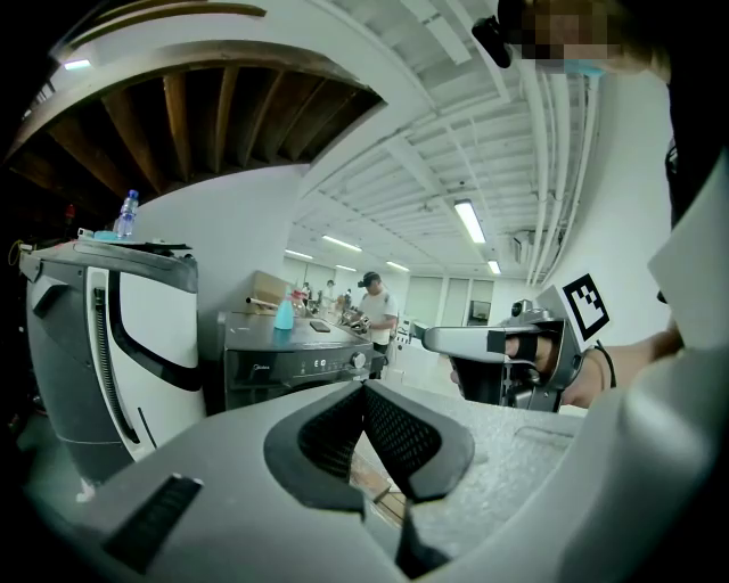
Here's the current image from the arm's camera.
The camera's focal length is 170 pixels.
What is the depth value of pixel [283, 354]? Use feet. Digits only.
Answer: 1.6
What is the depth value of pixel [314, 353]? Use feet. Digits only.
Answer: 1.9
What is the depth value of pixel [485, 297]? Use feet. Digits only.
Answer: 16.0
What is the depth value of pixel [444, 294]? Use feet. Digits only.
Answer: 17.8
What is the depth value of pixel [259, 263]? Use feet. Digits only.
Answer: 5.6
What is the depth value of pixel [399, 137]? Use feet. Digits only.
Answer: 3.7
